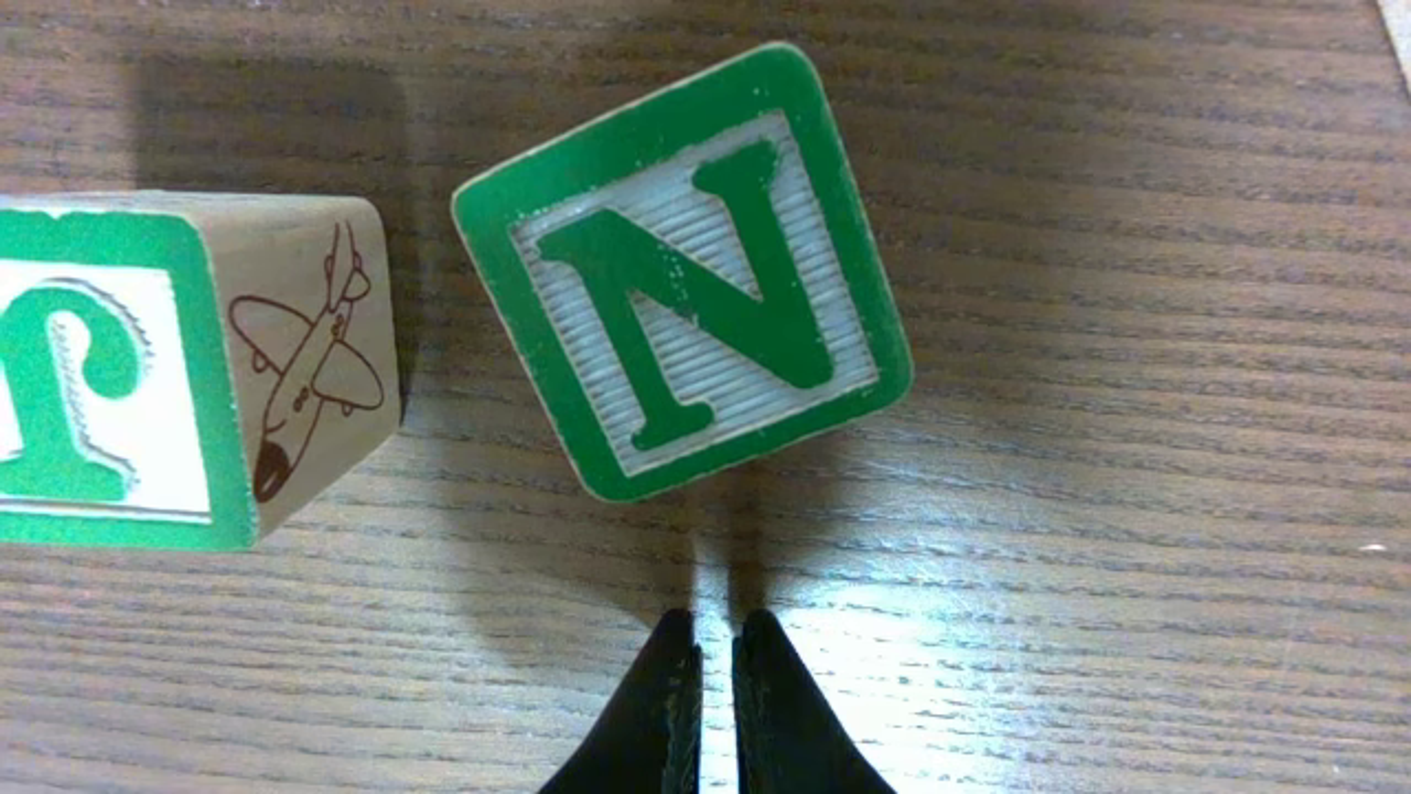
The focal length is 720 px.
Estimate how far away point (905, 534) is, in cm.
9.7
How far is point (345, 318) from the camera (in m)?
0.078
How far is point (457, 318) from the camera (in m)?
0.089
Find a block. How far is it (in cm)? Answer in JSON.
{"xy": [669, 239], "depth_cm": 5.6}
